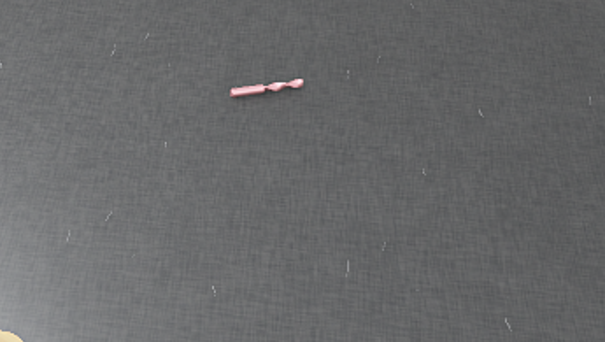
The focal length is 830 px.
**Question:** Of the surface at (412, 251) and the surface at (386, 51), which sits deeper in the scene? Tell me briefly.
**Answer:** My answer is the surface at (386, 51).

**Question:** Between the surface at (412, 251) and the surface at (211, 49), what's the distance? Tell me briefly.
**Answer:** Approximately 13.6 inches.

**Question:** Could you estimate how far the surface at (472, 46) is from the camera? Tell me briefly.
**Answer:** The camera is 41.4 inches from the surface at (472, 46).

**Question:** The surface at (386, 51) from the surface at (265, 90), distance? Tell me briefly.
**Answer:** Straight line: 6.5 inches.

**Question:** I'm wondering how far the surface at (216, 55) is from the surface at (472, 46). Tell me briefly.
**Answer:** That's roughly 12.1 inches.

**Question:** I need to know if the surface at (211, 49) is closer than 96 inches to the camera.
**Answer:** Yes

